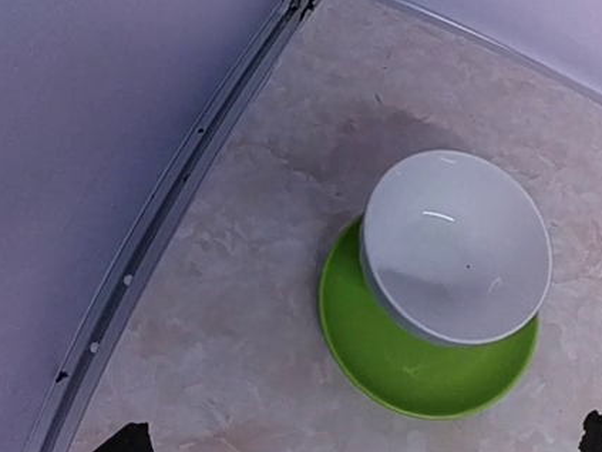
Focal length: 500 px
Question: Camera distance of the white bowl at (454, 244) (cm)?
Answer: The depth is 31.7 centimeters.

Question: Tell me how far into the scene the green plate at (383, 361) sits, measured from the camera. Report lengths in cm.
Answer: It's about 30.4 centimeters away.

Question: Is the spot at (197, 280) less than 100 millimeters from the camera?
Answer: no

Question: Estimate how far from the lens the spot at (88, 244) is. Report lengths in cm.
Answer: Roughly 31.1 centimeters from the viewpoint.

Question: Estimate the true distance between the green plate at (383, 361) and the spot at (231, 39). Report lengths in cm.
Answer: About 27.9 centimeters apart.

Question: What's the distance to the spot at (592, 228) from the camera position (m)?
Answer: Its depth is about 0.367 meters.

